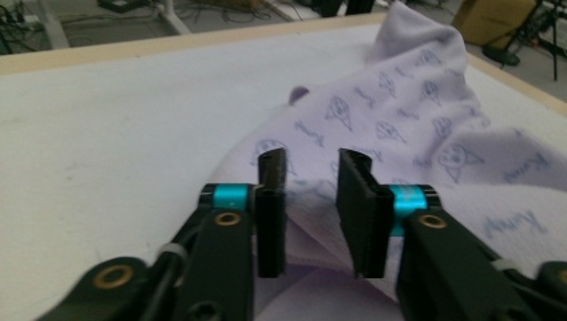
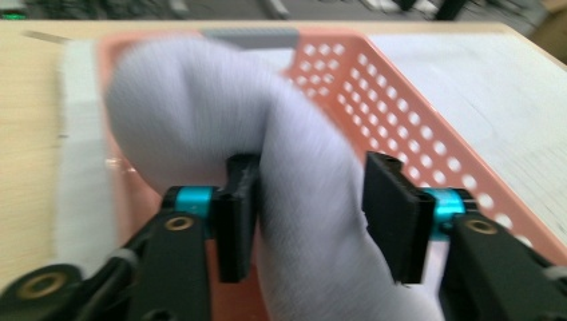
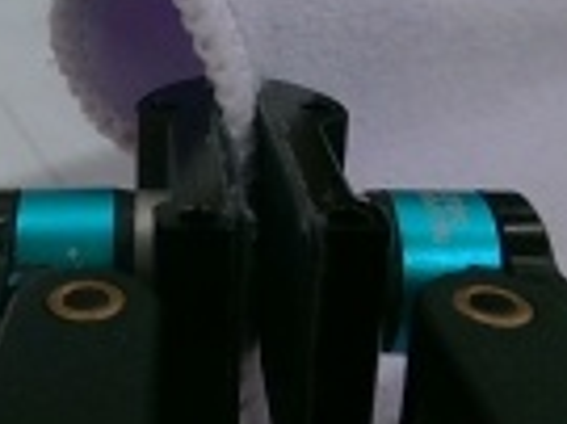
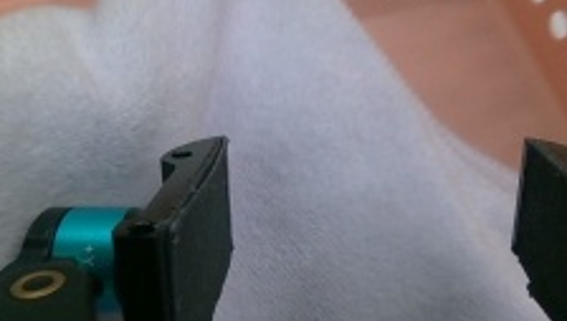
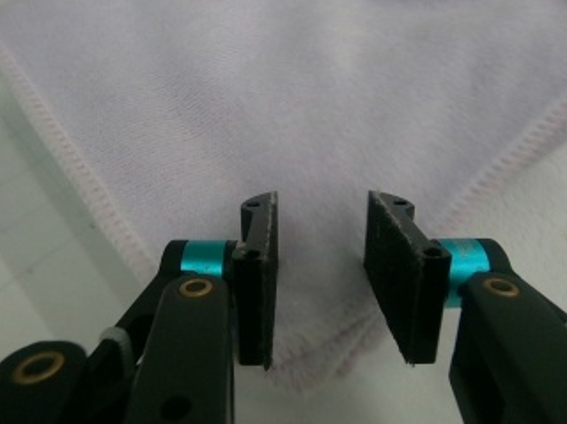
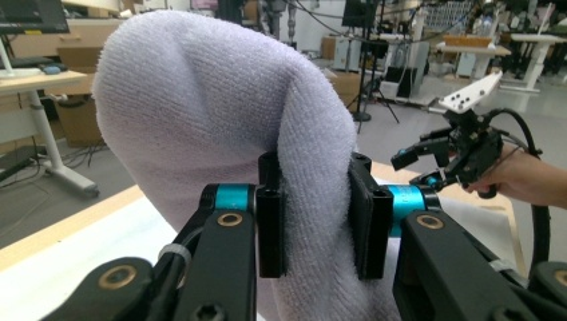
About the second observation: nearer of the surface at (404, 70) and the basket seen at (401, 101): The basket seen at (401, 101).
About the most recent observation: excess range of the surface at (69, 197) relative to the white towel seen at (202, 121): 1409 millimeters.
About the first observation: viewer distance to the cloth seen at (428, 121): 251 millimeters.
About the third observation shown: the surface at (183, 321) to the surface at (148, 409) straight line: 22 millimeters.
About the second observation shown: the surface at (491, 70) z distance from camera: 474 millimeters.
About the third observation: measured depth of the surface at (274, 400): 91 millimeters.
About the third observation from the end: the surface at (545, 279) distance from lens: 90 millimeters.
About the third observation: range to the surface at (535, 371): 68 millimeters.
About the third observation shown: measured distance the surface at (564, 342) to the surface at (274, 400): 30 millimeters.
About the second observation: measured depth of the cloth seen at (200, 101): 92 millimeters.
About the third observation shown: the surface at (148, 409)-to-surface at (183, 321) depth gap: 22 millimeters.
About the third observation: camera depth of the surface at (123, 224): 84 millimeters.
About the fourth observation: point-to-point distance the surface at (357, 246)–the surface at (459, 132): 57 millimeters.
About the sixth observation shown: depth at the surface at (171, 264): 62 millimeters.
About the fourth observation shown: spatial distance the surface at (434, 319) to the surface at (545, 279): 63 millimeters.
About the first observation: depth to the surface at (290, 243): 127 millimeters.
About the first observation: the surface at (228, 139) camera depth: 225 millimeters.
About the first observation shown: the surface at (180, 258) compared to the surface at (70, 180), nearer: The surface at (180, 258).
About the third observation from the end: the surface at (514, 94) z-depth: 187 millimeters.
